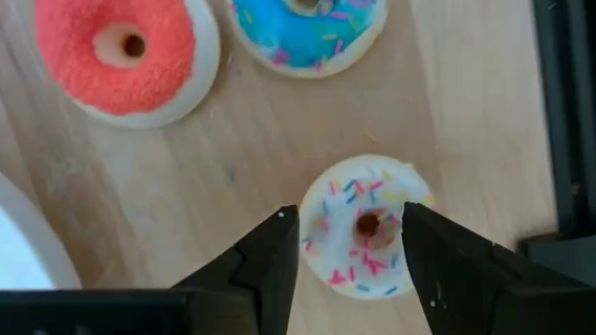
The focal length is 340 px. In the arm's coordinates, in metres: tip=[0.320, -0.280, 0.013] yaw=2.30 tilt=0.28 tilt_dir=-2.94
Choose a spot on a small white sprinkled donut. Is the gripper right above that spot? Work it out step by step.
Small white sprinkled donut: at (366, 238)
Spot straight below the gripper: (346, 209)
Gap right in the image ≈ 0.007 m
Gap up in the image ≈ -0.010 m
Image right, in the arm's axes = (cos(yaw), sin(yaw)) = (cos(2.30), sin(2.30)) = (-0.666, 0.746)
Image up, in the arm's axes = (-sin(yaw), cos(yaw)) = (-0.746, -0.666)
Move = gap right * image right + gap up * image up = 0.007 * (-0.666, 0.746) + (-0.010) * (-0.746, -0.666) = (0.003, 0.012) m
Target = tip + move = (0.320, -0.280) + (0.003, 0.012) = (0.323, -0.268) m
Length of the move = sqrt(0.003^2 + 0.012^2) = 0.012 m
Lined up (within 0.02 m)? 0.012 < 0.02, so yes
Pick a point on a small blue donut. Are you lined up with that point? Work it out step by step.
Small blue donut: at (306, 4)
Spot straight below the gripper: (346, 209)
Gap right in the image ≈ -0.012 m
Gap up in the image ≈ 0.064 m
Image right, in the arm's axes = (cos(yaw), sin(yaw)) = (cos(2.30), sin(2.30)) = (-0.666, 0.746)
Image up, in the arm's axes = (-sin(yaw), cos(yaw)) = (-0.746, -0.666)
Move = gap right * image right + gap up * image up = -0.012 * (-0.666, 0.746) + 0.064 * (-0.746, -0.666) = (-0.040, -0.052) m
Target = tip + move = (0.320, -0.280) + (-0.040, -0.052) = (0.280, -0.332) m
Length of the move = sqrt((-0.040)^2 + (-0.052)^2) = 0.066 m
Lined up (within 0.02 m)? 0.066 >= 0.02, so no
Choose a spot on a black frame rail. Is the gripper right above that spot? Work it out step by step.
Black frame rail: at (592, 98)
Spot straight below the gripper: (346, 209)
Gap right in the image ≈ 0.099 m
Gap up in the image ≈ 0.037 m
Image right, in the arm's axes = (cos(yaw), sin(yaw)) = (cos(2.30), sin(2.30)) = (-0.666, 0.746)
Image up, in the arm's axes = (-sin(yaw), cos(yaw)) = (-0.746, -0.666)
Move = gap right * image right + gap up * image up = 0.099 * (-0.666, 0.746) + 0.037 * (-0.746, -0.666) = (-0.094, 0.049) m
Target = tip + move = (0.320, -0.280) + (-0.094, 0.049) = (0.226, -0.231) m
Length of the move = sqrt((-0.094)^2 + 0.049^2) = 0.106 m
Lined up (within 0.02 m)? 0.106 >= 0.02, so no
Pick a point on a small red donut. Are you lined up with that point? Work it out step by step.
Small red donut: at (116, 39)
Spot straight below the gripper: (346, 209)
Gap right in the image ≈ -0.068 m
Gap up in the image ≈ 0.054 m
Image right, in the arm's axes = (cos(yaw), sin(yaw)) = (cos(2.30), sin(2.30)) = (-0.666, 0.746)
Image up, in the arm's axes = (-sin(yaw), cos(yaw)) = (-0.746, -0.666)
Move = gap right * image right + gap up * image up = -0.068 * (-0.666, 0.746) + 0.054 * (-0.746, -0.666) = (0.005, -0.087) m
Target = tip + move = (0.320, -0.280) + (0.005, -0.087) = (0.325, -0.367) m
Length of the move = sqrt(0.005^2 + (-0.087)^2) = 0.087 m
Lined up (within 0.02 m)? 0.087 >= 0.02, so no
